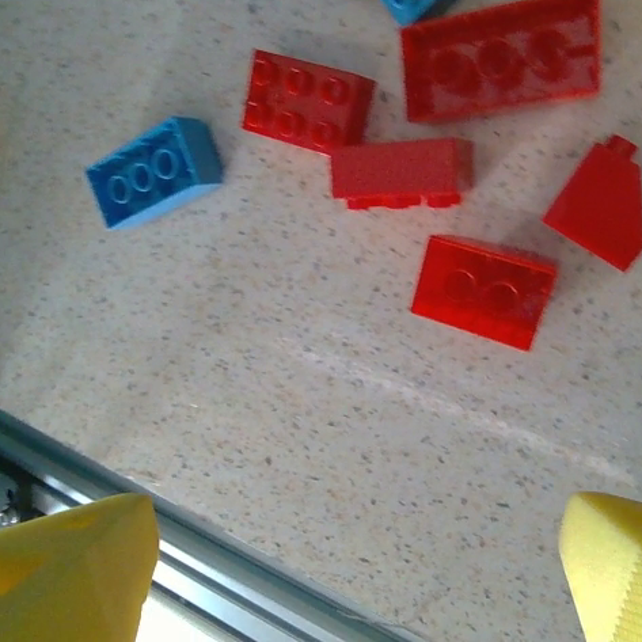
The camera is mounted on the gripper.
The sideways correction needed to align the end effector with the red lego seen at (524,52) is 5.5 centimetres right.
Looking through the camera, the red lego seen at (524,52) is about 17.2 centimetres away.
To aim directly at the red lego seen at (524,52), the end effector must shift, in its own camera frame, up.
